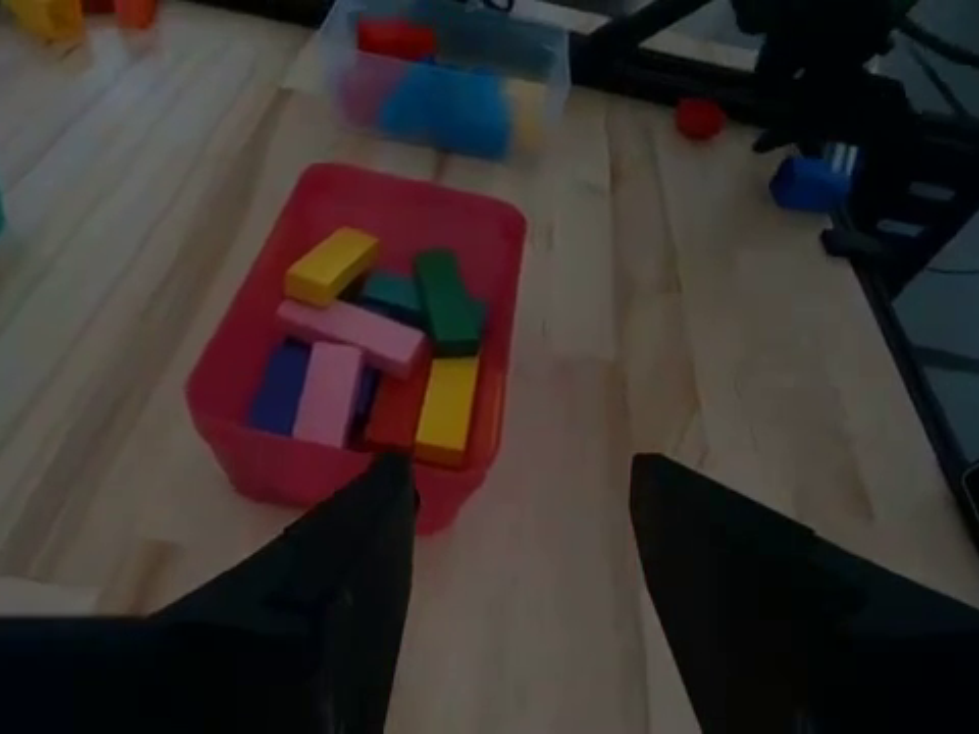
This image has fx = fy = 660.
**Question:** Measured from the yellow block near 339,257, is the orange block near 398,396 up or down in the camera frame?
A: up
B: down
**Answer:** B

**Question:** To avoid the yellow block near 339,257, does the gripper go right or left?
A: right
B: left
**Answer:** A

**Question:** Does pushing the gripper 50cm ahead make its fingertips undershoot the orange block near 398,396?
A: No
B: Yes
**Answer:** A

